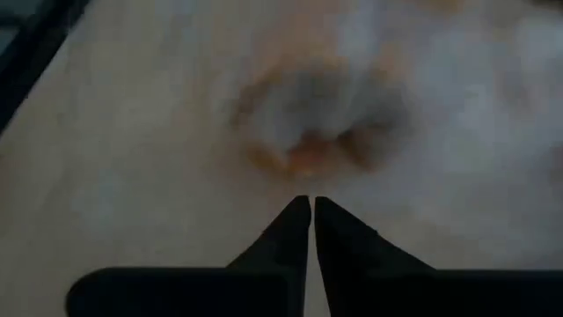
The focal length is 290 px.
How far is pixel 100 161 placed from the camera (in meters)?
0.17

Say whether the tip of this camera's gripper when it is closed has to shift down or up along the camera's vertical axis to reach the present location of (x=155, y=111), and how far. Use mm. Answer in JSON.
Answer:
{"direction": "up", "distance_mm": 50}

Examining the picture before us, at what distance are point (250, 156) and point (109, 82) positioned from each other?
10.7cm

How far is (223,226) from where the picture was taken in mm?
168

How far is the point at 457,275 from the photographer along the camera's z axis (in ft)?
0.11

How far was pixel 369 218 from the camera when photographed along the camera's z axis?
207mm

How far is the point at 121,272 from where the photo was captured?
0.113ft

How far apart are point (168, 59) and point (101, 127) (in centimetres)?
6.9

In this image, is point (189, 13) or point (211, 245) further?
point (189, 13)

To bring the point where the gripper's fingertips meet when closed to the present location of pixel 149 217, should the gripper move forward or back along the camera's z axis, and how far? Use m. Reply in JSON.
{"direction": "forward", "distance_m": 0.048}

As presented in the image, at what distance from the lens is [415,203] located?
225mm

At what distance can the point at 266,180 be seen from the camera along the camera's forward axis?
195 mm

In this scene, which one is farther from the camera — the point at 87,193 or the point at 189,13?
the point at 189,13

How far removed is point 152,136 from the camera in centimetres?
18.0

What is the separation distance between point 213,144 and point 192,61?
0.07 meters

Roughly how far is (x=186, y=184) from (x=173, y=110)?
54 millimetres

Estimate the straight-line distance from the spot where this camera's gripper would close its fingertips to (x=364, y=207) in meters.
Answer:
0.12

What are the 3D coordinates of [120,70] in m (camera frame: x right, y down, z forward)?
(-0.112, -0.062, 0.196)

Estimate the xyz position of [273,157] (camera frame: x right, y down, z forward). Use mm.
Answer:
(-6, -2, 208)

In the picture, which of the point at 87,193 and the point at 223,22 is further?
the point at 223,22

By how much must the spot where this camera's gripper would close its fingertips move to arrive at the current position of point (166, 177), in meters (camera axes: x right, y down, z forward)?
(-0.080, -0.008, 0.061)

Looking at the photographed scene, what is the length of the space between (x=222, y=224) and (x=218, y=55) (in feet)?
0.44

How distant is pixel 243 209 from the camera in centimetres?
17.8

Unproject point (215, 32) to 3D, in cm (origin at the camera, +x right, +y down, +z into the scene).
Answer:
(-5.4, -10.5, 23.4)

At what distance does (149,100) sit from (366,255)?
178 millimetres
